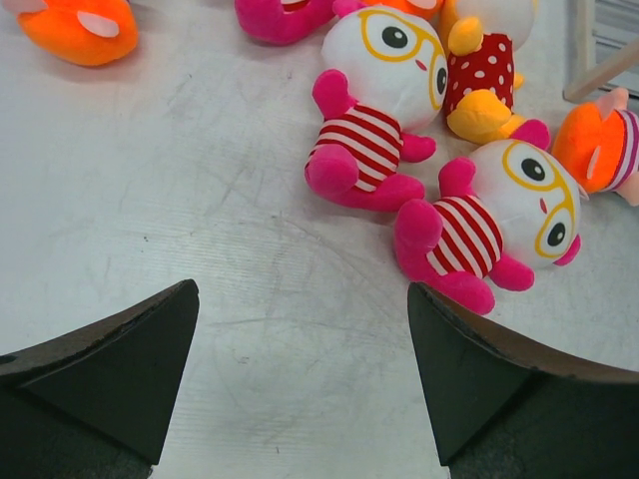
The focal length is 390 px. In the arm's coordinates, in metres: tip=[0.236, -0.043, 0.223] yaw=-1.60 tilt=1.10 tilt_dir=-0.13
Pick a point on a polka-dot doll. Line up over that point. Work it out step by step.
Polka-dot doll: at (482, 32)
Spot straight below the gripper: (269, 308)
Error right in the image ≈ 0.181 m
Error up in the image ≈ 0.252 m
Image right, in the arm's axes = (cos(yaw), sin(yaw)) = (cos(-1.60), sin(-1.60)) = (-0.029, -1.000)
Image up, in the arm's axes = (-sin(yaw), cos(yaw)) = (1.000, -0.029)
Move = error right * image right + error up * image up = 0.181 * (-0.029, -1.000) + 0.252 * (1.000, -0.029) = (0.247, -0.188) m
Goal = tip + move = (0.236, -0.043) + (0.247, -0.188) = (0.483, -0.231) m
Distance to move = sqrt(0.247^2 + (-0.188)^2) = 0.310 m
Lined up already (within 0.02 m)? 0.310 >= 0.02, so no
